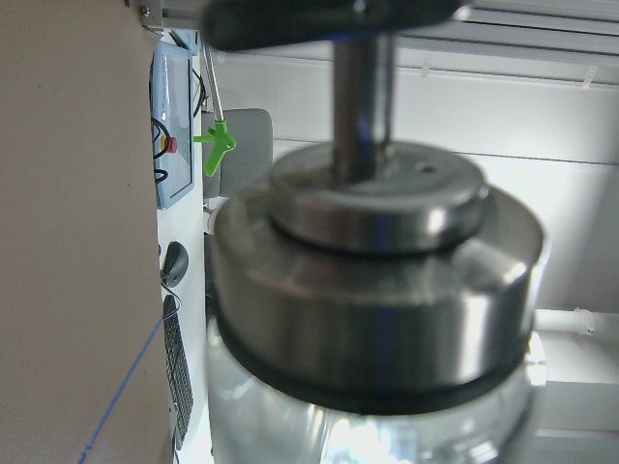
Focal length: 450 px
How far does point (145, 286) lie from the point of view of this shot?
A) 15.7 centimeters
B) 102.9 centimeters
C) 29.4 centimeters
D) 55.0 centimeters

D)

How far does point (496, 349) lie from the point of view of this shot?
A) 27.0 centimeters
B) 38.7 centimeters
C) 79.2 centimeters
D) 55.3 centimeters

A)

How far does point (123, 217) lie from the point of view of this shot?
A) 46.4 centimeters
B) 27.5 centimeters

A)

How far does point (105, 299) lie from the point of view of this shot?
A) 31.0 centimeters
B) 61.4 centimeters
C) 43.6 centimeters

C)

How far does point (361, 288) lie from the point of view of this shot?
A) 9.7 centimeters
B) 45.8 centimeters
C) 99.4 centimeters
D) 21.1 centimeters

D)

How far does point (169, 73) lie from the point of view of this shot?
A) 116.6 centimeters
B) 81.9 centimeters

B)

